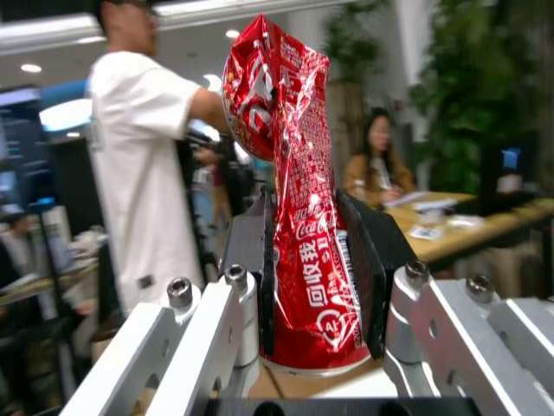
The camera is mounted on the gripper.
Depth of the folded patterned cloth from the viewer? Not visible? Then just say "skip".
skip

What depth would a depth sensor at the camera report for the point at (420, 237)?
approx. 1220 mm

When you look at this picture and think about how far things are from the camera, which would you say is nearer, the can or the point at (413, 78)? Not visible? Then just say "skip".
the can

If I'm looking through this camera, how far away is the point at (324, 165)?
approx. 126 mm

